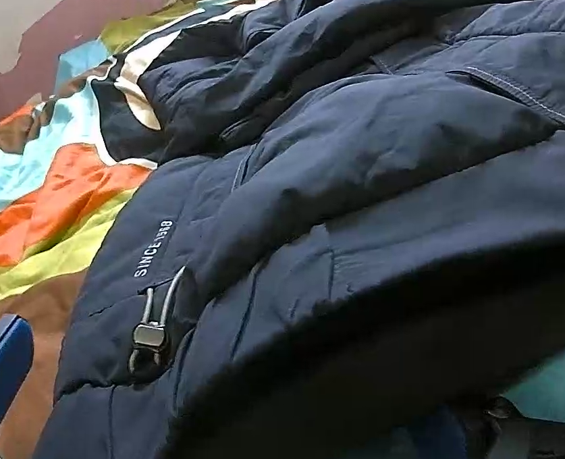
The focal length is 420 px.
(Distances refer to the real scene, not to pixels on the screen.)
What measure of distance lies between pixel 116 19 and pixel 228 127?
46.40 inches

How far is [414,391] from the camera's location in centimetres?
8.0

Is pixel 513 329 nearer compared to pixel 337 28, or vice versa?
pixel 513 329

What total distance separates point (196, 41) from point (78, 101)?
0.998 feet

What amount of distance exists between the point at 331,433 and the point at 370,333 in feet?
0.082

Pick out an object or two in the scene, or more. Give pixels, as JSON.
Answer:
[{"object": "padded navy jacket", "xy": [366, 165]}]

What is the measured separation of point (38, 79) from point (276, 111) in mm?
1358

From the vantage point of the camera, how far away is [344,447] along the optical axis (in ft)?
0.277

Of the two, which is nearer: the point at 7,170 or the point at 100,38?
the point at 7,170

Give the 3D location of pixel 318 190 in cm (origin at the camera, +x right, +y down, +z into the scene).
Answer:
(0.9, -0.9, 9.9)

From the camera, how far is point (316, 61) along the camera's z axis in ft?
1.084

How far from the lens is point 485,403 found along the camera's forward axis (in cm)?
7.8

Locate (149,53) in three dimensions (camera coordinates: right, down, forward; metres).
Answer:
(-0.225, -0.309, 0.648)

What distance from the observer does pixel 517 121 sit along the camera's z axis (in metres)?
0.097

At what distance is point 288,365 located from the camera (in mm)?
83

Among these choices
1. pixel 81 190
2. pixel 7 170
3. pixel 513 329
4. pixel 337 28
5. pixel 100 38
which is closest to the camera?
pixel 513 329

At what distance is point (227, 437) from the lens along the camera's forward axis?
86 mm

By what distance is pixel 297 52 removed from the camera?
33.4 centimetres
